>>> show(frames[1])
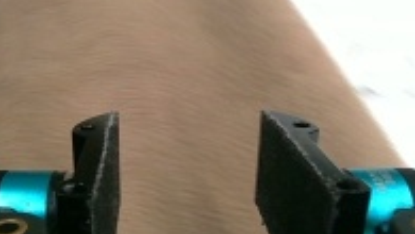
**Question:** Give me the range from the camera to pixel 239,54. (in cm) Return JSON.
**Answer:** {"answer_cm": 25.6}

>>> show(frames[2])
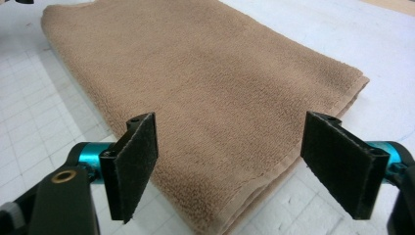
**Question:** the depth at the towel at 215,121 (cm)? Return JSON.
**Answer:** {"answer_cm": 16.5}

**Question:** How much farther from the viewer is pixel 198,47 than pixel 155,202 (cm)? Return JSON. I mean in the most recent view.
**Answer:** {"answer_cm": 5.8}

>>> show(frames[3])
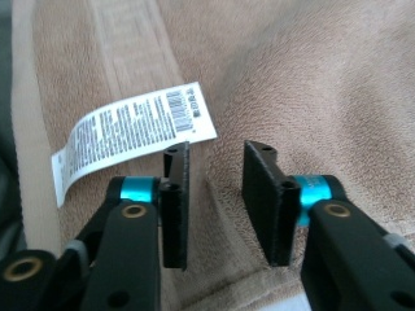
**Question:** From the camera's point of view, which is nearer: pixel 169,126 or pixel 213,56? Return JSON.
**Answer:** {"answer": "pixel 169,126"}

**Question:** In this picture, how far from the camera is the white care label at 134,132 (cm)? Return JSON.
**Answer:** {"answer_cm": 15.5}

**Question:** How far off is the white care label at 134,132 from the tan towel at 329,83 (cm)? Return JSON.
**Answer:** {"answer_cm": 11.8}

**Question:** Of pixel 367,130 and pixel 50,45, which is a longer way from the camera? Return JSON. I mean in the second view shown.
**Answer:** {"answer": "pixel 50,45"}

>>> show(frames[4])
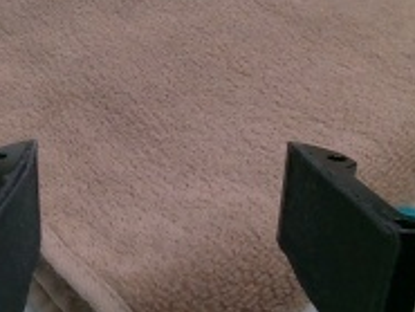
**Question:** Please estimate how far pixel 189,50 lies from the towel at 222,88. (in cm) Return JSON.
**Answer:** {"answer_cm": 2.4}

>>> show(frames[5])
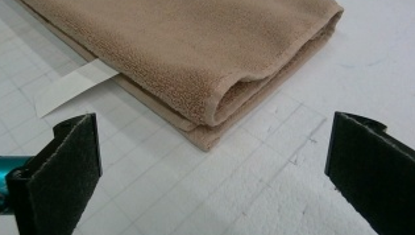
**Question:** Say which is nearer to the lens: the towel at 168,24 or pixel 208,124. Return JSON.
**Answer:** {"answer": "pixel 208,124"}

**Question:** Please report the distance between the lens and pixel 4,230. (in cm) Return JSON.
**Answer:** {"answer_cm": 14.8}

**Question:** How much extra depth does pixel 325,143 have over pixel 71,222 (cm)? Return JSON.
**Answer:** {"answer_cm": 11.7}

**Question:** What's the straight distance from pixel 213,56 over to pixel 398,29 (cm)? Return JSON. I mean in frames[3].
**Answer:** {"answer_cm": 12.6}

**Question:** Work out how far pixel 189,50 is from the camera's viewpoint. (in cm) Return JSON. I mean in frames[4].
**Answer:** {"answer_cm": 20.4}

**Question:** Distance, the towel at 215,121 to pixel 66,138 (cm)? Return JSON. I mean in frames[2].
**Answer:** {"answer_cm": 14.4}

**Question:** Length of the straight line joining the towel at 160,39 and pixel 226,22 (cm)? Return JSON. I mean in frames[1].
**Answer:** {"answer_cm": 3.9}

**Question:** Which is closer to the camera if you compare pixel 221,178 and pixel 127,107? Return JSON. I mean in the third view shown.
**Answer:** {"answer": "pixel 221,178"}

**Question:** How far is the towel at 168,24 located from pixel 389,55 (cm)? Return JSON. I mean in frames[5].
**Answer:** {"answer_cm": 19.1}

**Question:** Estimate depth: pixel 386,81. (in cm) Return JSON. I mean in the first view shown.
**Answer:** {"answer_cm": 25.5}

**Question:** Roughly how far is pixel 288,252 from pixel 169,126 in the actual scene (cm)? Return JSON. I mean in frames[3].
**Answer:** {"answer_cm": 9.9}

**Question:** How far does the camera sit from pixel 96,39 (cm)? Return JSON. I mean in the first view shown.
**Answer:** {"answer_cm": 26.7}

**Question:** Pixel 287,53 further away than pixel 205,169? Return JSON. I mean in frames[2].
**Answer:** {"answer": true}

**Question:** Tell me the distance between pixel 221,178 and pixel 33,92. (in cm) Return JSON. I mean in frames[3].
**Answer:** {"answer_cm": 12.9}

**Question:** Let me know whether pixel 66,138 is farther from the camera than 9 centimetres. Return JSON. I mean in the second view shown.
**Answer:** {"answer": true}

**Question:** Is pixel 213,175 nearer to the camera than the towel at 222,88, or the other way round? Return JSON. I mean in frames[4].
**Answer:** {"answer": "pixel 213,175"}

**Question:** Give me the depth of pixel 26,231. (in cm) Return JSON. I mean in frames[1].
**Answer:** {"answer_cm": 6.5}

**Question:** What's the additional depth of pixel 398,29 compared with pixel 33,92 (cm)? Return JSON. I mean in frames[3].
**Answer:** {"answer_cm": 2.9}

